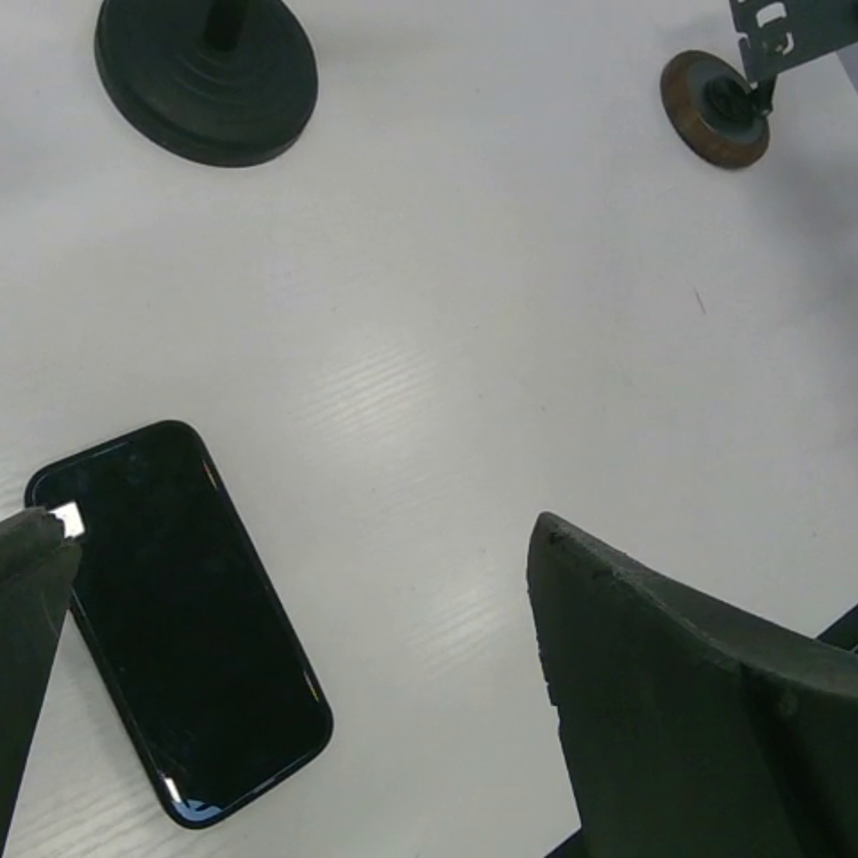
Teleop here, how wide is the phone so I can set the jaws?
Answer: 7.5 centimetres
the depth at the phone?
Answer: 30.7 centimetres
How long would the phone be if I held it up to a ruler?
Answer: 15.1 centimetres
